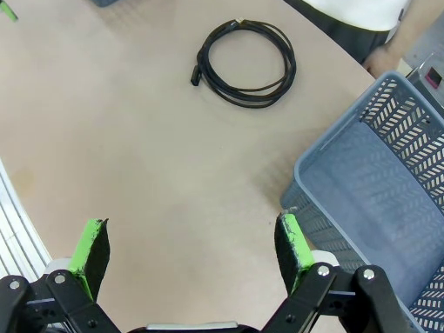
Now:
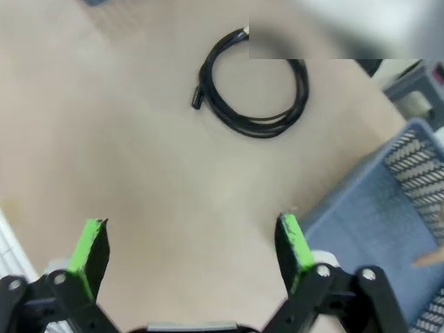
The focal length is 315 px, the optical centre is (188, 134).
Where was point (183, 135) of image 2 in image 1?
[182, 107]
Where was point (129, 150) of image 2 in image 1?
[133, 122]
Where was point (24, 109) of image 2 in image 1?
[39, 92]
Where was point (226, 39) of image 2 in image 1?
[220, 28]
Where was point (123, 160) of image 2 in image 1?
[127, 130]
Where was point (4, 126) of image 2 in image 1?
[19, 107]
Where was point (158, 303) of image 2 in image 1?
[159, 265]
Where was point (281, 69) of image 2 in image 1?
[269, 48]
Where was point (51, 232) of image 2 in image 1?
[57, 198]
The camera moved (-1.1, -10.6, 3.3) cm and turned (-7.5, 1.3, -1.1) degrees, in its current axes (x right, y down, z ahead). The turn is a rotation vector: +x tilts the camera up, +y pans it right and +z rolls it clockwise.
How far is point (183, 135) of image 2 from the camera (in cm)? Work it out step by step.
Same point in image 1: (182, 107)
Lens distortion: small
Without the rotation = (182, 107) rotated by (7.5, -1.3, 1.1) degrees = (176, 65)
Shift in y = 65 - 135 = -70 px
Pixels from centre = 65 - 134 = -69 px
Depth = (focal length * move down - pixels from centre * move ahead) / shift = (315 * (-10.6) - (-69) * 3.3) / (-70) = (-3339 - (-227.7)) / (-70) = -3111.3 / (-70) = 44.4 cm
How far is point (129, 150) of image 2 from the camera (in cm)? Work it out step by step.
Same point in image 1: (133, 122)
Lens distortion: small
Without the rotation = (133, 122) rotated by (7.5, -1.3, 1.1) degrees = (125, 79)
Shift in y = 79 - 150 = -71 px
Pixels from centre = 79 - 134 = -55 px
Depth = (focal length * move down - pixels from centre * move ahead) / shift = (315 * (-10.6) - (-55) * 3.3) / (-71) = (-3339 - (-181.5)) / (-71) = -3157.5 / (-71) = 44.5 cm
